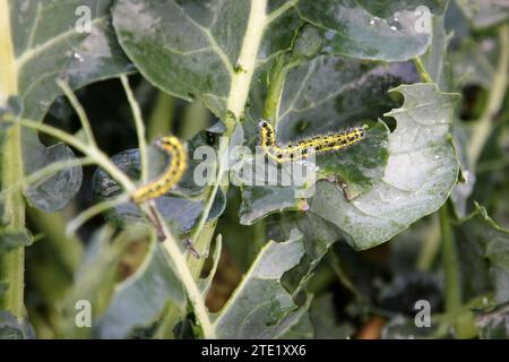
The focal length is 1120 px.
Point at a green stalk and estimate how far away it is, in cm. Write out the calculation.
Pixel: (138, 127)
Opposite edges: (124, 75), (146, 182)
Apparent size = √((146 − 124)² + (182 − 75)²) = 109 px
Real size ≈ 3.5 cm
Distance = focal length × real size / apparent size = 1120 × 3.5 / 109 = 36.0 cm
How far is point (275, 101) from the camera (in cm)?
42.9
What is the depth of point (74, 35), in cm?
41.8
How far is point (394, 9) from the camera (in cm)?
42.0
